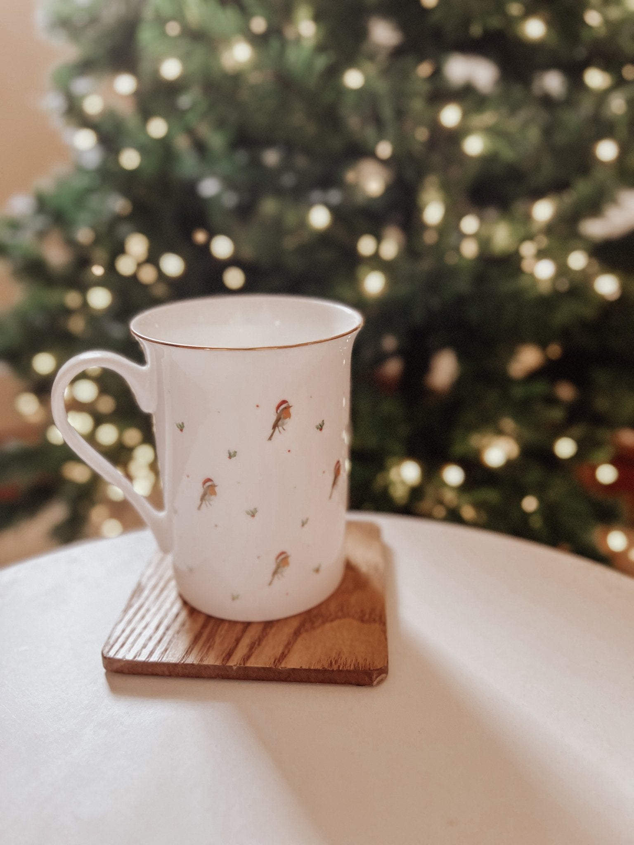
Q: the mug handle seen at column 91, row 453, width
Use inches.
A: 1.3 in
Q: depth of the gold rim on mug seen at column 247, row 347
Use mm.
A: 319 mm
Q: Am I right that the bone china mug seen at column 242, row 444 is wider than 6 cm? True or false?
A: true
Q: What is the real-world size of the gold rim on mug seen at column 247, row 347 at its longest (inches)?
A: 3.0 in
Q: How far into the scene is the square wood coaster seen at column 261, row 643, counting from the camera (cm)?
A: 32.9 cm
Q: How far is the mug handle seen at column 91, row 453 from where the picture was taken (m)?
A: 0.334 m
